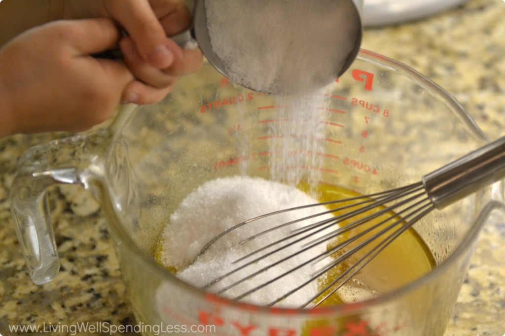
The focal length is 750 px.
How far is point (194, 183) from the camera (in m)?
0.53
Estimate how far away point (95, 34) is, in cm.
44.1
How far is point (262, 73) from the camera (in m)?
0.47
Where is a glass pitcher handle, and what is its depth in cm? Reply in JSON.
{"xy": [34, 195], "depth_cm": 40.6}
